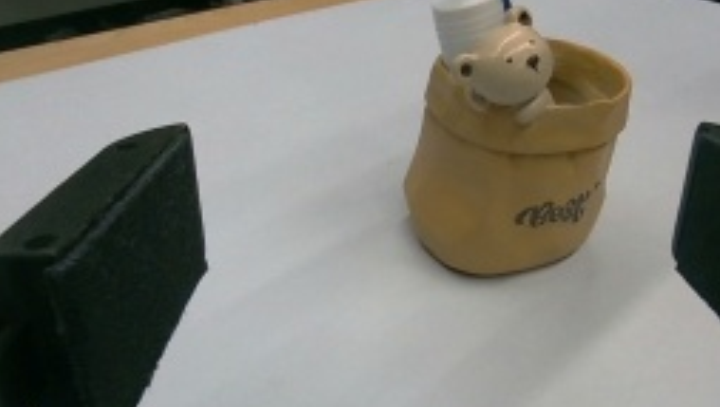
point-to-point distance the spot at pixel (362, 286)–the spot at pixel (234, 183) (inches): 3.7
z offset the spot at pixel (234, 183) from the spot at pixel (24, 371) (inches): 9.3
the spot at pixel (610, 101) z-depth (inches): 8.7
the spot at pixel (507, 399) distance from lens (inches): 8.1
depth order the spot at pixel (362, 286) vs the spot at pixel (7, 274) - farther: spot at pixel (362, 286)
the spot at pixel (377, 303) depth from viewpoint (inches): 9.6
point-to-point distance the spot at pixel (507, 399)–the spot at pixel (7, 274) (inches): 6.8
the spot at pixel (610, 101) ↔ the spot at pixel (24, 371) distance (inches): 8.0
